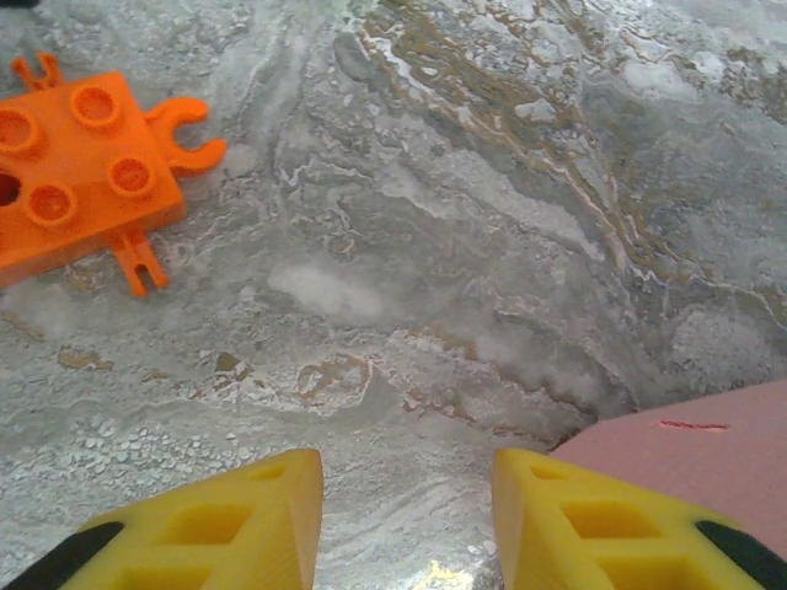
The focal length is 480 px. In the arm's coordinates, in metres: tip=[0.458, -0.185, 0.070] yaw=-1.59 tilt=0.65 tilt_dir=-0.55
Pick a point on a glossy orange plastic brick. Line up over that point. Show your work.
Glossy orange plastic brick: pixel (78, 172)
Going straight down, the gripper lands at: (344, 433)
Gap right in the picture ≈ -0.064 m
Gap up in the picture ≈ 0.062 m
Picture right, in the arm's axes = (cos(yaw), sin(yaw)) = (cos(-1.59), sin(-1.59)) = (-0.019, -1.000)
Picture up, in the arm's axes = (-sin(yaw), cos(yaw)) = (1.000, -0.019)
Move = gap right × picture right + gap up × picture up = -0.064 × (-0.019, -1.000) + 0.062 × (1.000, -0.019) = (0.063, 0.063) m
Target = tip + move = (0.458, -0.185) + (0.063, 0.063) = (0.521, -0.122) m
Distance to move = √(0.063² + 0.063²) = 0.089 m
Lined up before moving (within 0.02 m)? 0.089 ≥ 0.02, so no
